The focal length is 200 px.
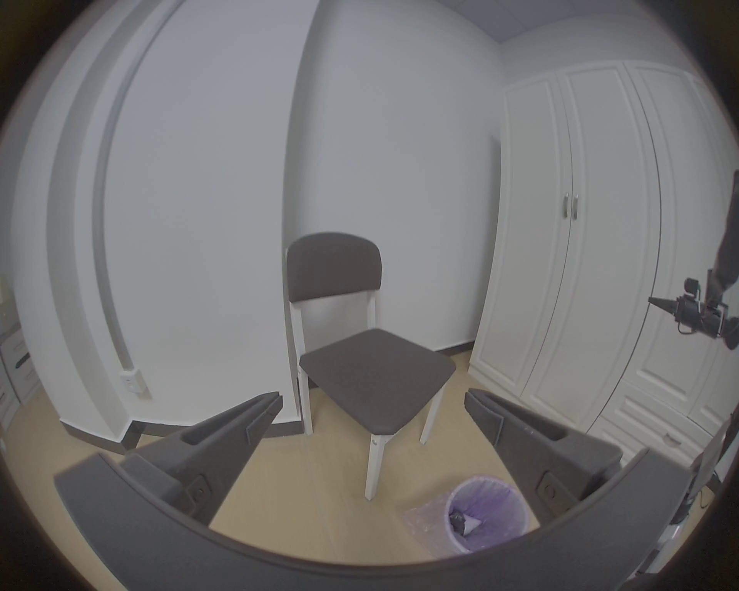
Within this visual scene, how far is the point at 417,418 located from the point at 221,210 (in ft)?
3.684

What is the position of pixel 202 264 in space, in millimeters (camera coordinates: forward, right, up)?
(458, -472, 91)

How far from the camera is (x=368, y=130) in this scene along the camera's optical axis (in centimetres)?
75.3

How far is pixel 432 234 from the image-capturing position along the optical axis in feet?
3.416

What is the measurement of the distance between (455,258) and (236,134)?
3.898 ft

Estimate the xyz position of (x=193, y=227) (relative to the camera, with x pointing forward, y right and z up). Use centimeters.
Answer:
(42.1, -48.7, 19.0)

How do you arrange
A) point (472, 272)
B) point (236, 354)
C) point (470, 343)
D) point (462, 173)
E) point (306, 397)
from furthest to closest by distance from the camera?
point (470, 343), point (472, 272), point (462, 173), point (306, 397), point (236, 354)

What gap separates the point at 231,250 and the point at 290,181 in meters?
0.417

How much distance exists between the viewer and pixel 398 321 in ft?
3.682

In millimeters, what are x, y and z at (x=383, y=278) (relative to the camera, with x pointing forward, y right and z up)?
(1005, 71, 92)

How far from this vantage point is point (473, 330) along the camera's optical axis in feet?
4.685

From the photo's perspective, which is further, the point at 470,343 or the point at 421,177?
the point at 470,343

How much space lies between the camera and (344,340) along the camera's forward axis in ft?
2.293

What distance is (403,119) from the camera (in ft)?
2.584

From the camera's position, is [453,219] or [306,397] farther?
[453,219]

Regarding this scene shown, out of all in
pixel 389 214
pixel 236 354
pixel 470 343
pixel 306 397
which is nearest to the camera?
pixel 236 354

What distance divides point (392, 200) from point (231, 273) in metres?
0.759

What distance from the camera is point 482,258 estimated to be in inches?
49.17

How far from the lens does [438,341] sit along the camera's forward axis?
51.40 inches

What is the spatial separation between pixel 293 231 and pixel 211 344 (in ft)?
1.743

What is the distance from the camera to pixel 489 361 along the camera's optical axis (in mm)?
1041

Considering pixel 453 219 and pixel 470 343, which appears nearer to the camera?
pixel 453 219

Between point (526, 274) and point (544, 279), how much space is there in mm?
99
